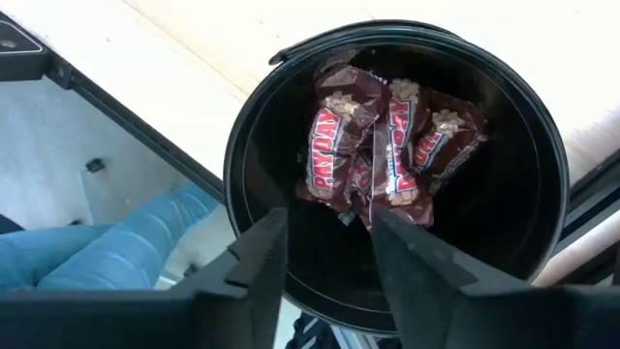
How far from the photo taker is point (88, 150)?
1.391 meters

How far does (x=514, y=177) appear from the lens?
151 millimetres

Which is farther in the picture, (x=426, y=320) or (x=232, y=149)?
(x=232, y=149)

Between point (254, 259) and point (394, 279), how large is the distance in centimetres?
4.0

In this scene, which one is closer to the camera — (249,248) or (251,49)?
(249,248)

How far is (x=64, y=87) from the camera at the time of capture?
11.60 inches

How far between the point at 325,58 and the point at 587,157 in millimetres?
210

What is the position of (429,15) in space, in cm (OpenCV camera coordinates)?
(8.3, -10.6, 21.4)

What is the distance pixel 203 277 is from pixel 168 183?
1383 millimetres

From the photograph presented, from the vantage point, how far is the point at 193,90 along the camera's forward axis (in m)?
0.272

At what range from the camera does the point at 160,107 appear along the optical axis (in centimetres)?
28.4

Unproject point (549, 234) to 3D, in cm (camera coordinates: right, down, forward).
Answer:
(9.9, 2.6, 12.9)

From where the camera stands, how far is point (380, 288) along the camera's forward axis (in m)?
0.188

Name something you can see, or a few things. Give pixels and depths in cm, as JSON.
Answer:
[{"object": "black bowl", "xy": [504, 223], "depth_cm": 15.5}]

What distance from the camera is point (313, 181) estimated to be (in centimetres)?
20.2

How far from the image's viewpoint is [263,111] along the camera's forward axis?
151 millimetres

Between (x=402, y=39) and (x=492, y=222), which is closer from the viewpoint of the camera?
(x=402, y=39)

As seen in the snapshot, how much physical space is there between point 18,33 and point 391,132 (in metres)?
0.329
